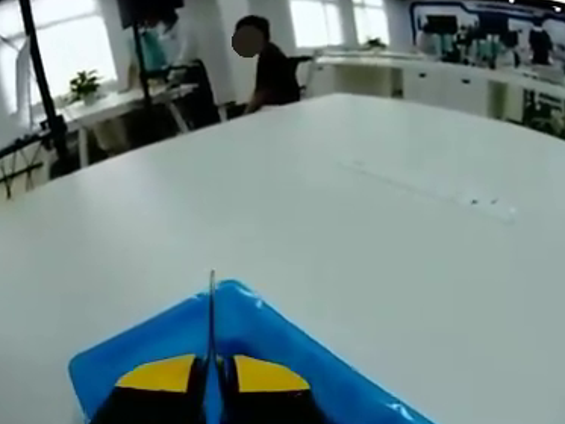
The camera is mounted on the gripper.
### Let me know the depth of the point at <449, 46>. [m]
4.065

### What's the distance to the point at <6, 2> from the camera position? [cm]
214.6

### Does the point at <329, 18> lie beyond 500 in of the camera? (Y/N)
N

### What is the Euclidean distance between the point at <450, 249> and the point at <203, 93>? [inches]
98.3

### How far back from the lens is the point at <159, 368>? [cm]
8.4

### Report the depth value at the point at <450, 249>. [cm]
30.3

